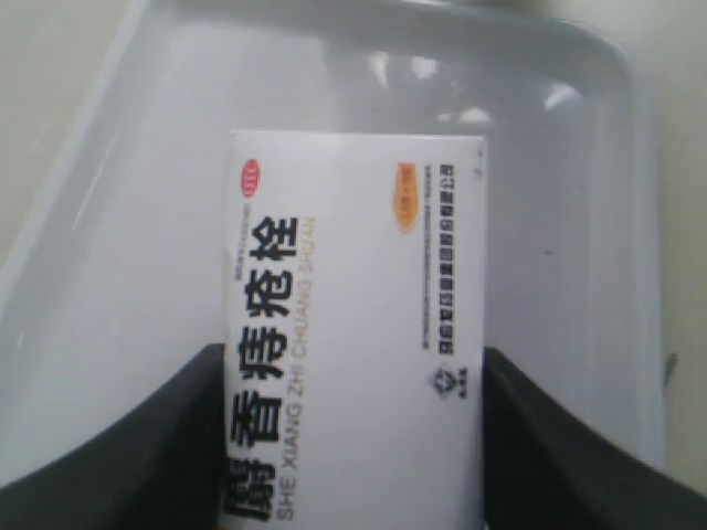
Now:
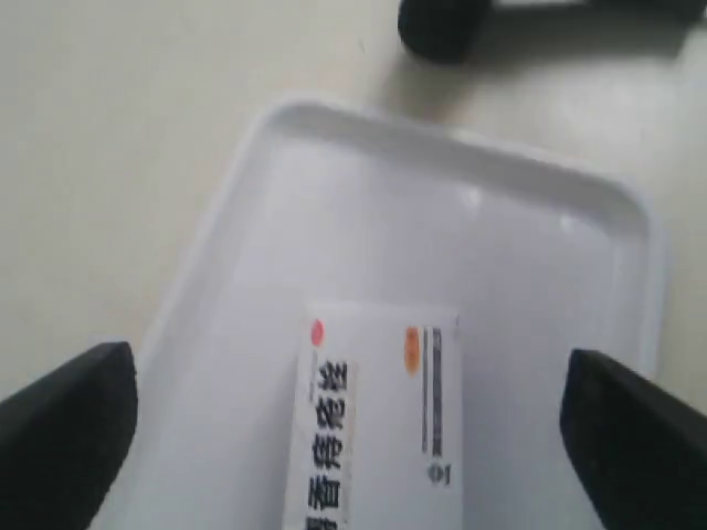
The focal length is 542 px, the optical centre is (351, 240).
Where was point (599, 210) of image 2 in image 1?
[572, 67]
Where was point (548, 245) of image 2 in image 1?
[517, 113]
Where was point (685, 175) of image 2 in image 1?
[665, 19]
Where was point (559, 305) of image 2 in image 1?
[534, 179]
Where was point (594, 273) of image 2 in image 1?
[572, 139]
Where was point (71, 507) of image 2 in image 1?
on the gripper
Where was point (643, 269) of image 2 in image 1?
[627, 128]
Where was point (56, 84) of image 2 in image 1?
out of view
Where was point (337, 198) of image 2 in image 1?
[263, 82]
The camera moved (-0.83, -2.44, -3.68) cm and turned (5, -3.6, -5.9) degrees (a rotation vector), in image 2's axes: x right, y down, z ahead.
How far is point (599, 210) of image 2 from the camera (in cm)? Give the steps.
Match in image 1: (572, 67)
Lens distortion: small
Corrected for the turn = (572, 67) rotated by (-5, 3.6, 5.9) degrees = (622, 139)
Disparity in y = 139 − 210 = -71 px
Pixels from centre = 139 − 240 = -101 px
Depth = (focal length × move down − pixels from centre × move ahead) ÷ disparity = (542 × (-2.44) − (-101) × (-3.68)) ÷ (-71) = (-1322.48 − 371.68) ÷ (-71) = -1694.16 ÷ (-71) = 23.9 cm
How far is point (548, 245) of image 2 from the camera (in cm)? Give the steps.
Match in image 1: (517, 113)
Lens distortion: small
Corrected for the turn = (517, 113) rotated by (-5, 3.6, 5.9) degrees = (562, 179)
Disparity in y = 179 − 245 = -66 px
Pixels from centre = 179 − 240 = -61 px
Depth = (focal length × move down − pixels from centre × move ahead) ÷ disparity = (542 × (-2.44) − (-61) × (-3.68)) ÷ (-66) = (-1322.48 − 224.48) ÷ (-66) = -1546.96 ÷ (-66) = 23.4 cm
